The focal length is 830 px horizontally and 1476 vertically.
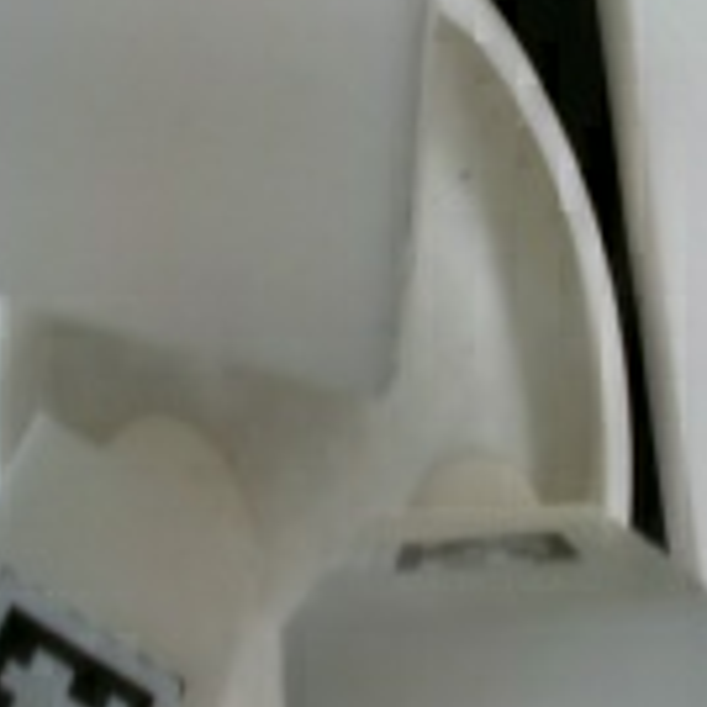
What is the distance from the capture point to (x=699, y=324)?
11.6 centimetres

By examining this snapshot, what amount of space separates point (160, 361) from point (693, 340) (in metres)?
0.089

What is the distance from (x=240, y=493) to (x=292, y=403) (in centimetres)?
1.4

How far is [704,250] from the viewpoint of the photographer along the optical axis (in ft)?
0.376

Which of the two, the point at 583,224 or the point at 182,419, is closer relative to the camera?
the point at 583,224

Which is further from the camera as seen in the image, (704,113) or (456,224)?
(456,224)

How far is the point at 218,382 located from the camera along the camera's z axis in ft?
0.492

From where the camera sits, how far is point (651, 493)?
145 mm

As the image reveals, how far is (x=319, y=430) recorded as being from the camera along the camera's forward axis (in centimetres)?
14.9

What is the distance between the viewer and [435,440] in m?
0.146

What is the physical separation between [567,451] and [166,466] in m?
0.069

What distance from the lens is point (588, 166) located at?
0.143 metres

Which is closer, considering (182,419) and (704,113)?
(704,113)

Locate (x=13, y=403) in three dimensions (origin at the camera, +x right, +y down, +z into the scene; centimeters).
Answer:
(-5.4, 0.5, 14.0)

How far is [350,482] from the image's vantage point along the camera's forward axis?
14.9 cm

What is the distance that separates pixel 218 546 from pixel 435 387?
4.0 cm

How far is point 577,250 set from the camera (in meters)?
0.125

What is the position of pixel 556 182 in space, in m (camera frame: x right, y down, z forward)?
(0.031, -0.015, 0.124)

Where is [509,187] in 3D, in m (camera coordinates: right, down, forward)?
(0.025, -0.015, 0.135)

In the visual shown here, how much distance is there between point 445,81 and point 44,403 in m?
0.073
